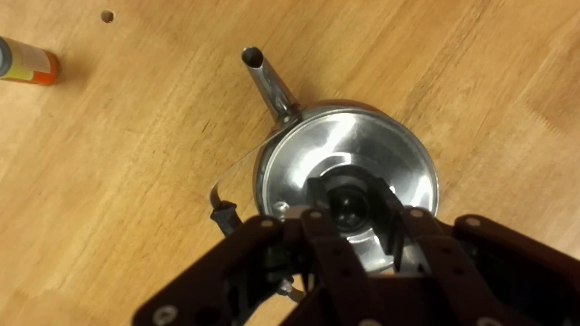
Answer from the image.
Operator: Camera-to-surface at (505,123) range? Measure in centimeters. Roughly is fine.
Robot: 27 cm
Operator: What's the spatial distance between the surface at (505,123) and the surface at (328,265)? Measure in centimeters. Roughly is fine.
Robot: 25 cm
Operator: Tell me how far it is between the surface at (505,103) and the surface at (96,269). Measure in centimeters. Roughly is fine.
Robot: 37 cm
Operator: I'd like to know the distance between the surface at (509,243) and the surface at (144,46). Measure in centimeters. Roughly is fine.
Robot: 27 cm
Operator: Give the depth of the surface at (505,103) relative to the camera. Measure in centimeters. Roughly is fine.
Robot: 27 cm
